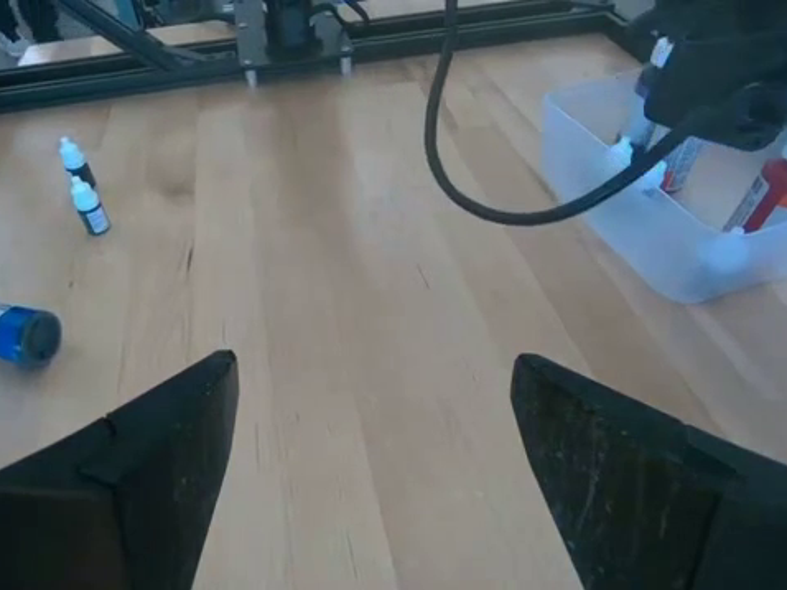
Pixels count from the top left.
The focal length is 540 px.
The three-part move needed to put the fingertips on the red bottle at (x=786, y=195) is 25 centimeters to the right, 0 centimeters up and 21 centimeters forward.
